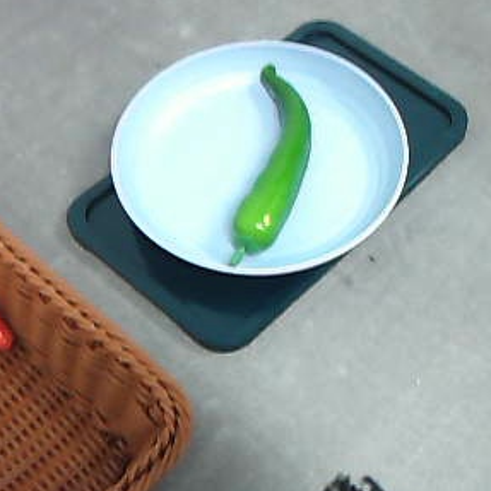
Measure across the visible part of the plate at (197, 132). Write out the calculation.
Physical size ≈ 20.3 cm
Edge pixels: (112, 159), (408, 159)
Size in the image = 408 − 112 = 296 px
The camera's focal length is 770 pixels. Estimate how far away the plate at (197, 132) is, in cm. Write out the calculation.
Distance = focal length × physical size ÷ size in the image = 770 × 20.3 ÷ 296 = 52.8 cm
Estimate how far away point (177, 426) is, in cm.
40.2
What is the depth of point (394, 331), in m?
0.498
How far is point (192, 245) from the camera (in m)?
0.520
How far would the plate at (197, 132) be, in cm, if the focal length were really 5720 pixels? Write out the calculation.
Distance = focal length × physical size ÷ size in the image = 5720 × 20.3 ÷ 296 = 392.3 cm
